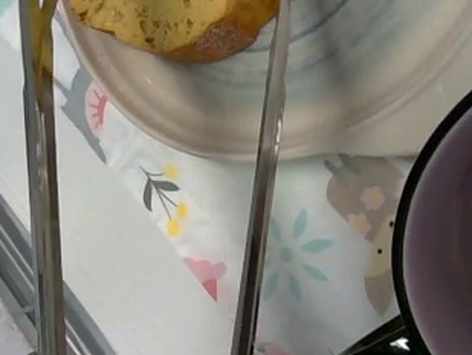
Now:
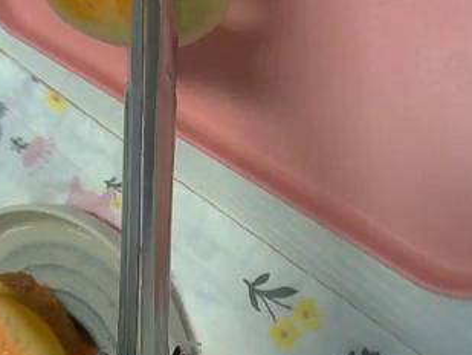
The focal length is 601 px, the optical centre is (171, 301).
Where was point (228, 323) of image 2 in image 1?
out of view
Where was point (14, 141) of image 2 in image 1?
out of view
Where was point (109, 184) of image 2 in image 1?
out of view
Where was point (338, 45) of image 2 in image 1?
out of view
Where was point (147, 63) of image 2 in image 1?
out of view
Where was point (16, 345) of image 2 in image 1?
out of view
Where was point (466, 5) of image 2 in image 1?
out of view
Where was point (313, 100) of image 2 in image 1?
out of view
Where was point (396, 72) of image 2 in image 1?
out of view
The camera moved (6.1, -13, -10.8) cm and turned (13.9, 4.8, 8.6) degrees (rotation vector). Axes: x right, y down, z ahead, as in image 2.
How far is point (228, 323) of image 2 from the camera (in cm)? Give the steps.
Match in image 1: out of view, so can't triangulate
Estimated depth ≈ 28.9 cm
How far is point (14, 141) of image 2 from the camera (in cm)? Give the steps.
Match in image 1: out of view, so can't triangulate
Estimated depth ≈ 33.8 cm
